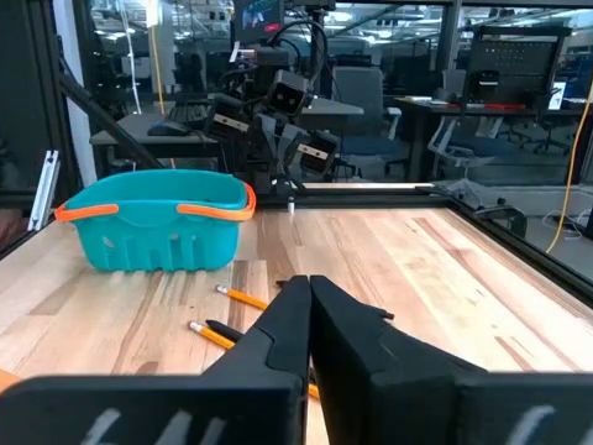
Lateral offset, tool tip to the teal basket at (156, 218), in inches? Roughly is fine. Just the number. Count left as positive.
6

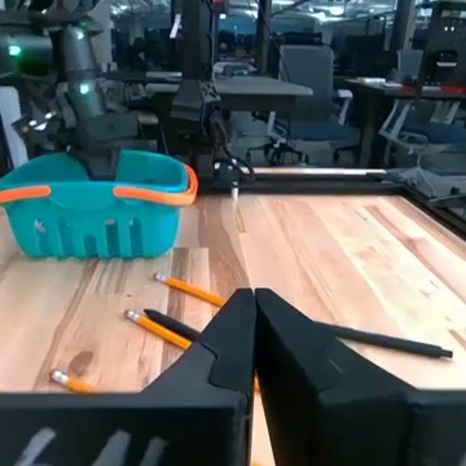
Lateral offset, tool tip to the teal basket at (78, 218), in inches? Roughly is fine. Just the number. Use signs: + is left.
6

